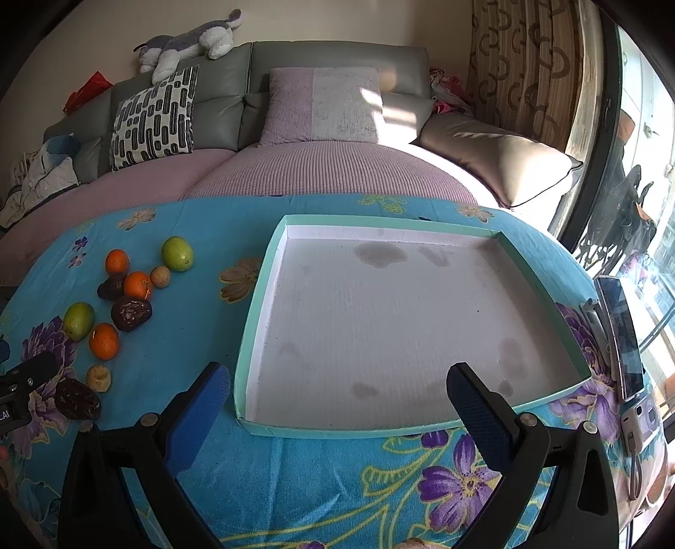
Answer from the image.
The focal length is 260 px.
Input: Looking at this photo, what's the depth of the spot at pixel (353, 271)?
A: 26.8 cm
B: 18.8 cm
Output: A
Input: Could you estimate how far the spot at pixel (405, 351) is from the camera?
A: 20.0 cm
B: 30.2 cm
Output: A
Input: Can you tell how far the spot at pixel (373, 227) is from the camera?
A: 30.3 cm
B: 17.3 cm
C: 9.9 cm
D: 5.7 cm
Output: A
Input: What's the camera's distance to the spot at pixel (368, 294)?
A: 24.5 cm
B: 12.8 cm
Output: A
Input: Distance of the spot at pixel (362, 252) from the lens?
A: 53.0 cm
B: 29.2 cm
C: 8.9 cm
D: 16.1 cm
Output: B
